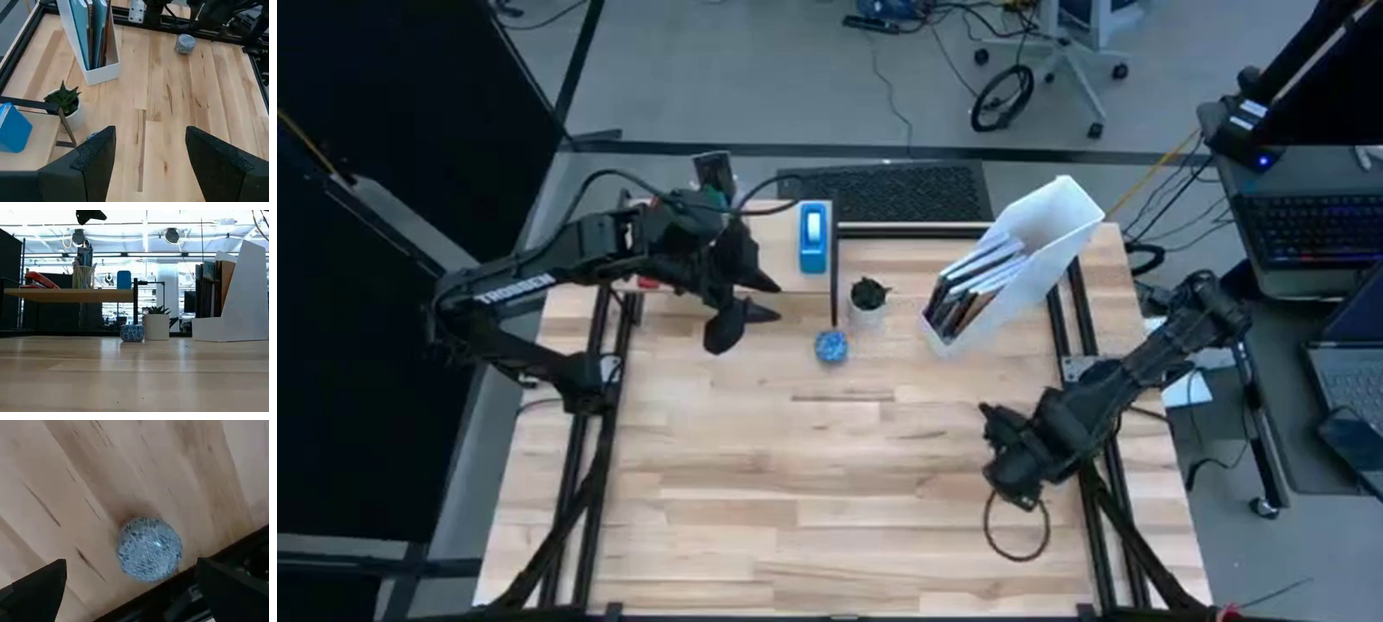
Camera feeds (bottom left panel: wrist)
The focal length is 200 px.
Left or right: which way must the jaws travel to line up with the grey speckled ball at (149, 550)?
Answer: right
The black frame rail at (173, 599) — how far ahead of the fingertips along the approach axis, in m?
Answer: 0.096
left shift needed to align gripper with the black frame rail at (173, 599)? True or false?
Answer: false
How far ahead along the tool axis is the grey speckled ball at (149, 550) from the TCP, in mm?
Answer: 72
